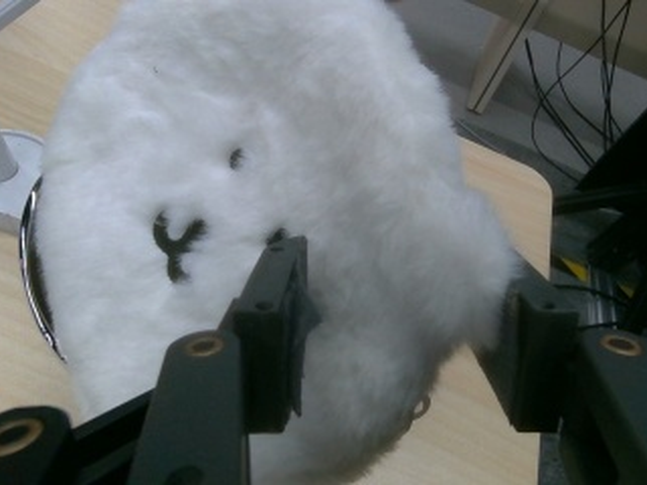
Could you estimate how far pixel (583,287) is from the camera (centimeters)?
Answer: 110 centimeters
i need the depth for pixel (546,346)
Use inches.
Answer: 3 inches
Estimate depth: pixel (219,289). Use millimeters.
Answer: 111 millimeters
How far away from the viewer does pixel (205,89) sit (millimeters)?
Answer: 124 millimeters
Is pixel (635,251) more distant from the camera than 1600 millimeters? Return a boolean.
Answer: false
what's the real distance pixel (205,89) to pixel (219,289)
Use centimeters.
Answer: 6 centimeters
